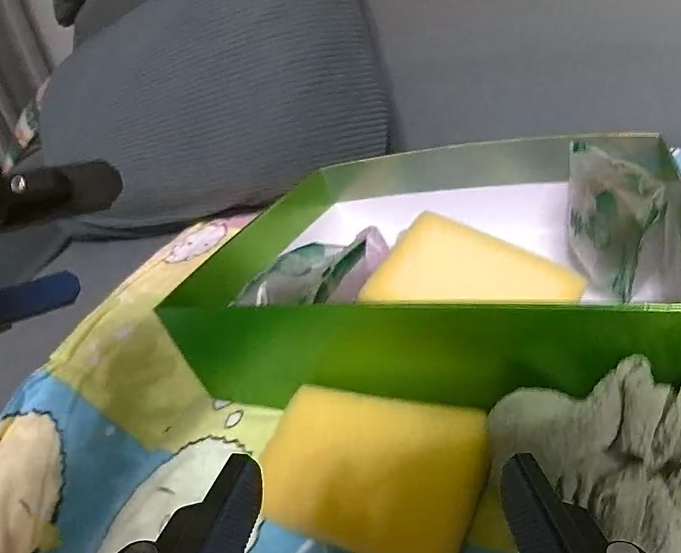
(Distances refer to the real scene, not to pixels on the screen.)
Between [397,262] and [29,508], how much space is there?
0.901ft

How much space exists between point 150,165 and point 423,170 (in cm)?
33.5

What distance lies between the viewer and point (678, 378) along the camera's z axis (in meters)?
0.12

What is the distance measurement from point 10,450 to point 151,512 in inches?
6.13

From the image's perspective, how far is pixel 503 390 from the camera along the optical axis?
0.16 m

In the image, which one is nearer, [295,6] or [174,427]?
[174,427]

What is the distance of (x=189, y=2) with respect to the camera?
16.93 inches

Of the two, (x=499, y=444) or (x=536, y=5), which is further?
(x=536, y=5)

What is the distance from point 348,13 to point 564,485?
18.12 inches

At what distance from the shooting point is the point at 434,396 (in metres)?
0.17

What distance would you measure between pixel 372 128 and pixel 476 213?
18.6 centimetres

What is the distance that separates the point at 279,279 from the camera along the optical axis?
221 mm

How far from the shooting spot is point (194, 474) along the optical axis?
0.23 m

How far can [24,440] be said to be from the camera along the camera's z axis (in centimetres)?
27.4

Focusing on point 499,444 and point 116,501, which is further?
point 116,501

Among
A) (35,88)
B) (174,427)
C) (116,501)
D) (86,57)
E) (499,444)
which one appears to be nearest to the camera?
(499,444)

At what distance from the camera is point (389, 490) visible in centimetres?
14.8

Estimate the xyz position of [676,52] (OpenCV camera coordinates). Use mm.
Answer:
(327, -245, 344)

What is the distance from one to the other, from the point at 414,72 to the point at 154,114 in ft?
0.98

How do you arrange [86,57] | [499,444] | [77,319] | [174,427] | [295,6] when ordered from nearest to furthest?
[499,444]
[174,427]
[295,6]
[77,319]
[86,57]

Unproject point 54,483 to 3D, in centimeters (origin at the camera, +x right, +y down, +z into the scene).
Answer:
(-19.3, 12.7, 24.3)

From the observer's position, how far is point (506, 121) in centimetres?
47.7

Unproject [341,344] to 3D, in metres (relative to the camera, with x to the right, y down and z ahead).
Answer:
(0.000, 0.027, 0.183)
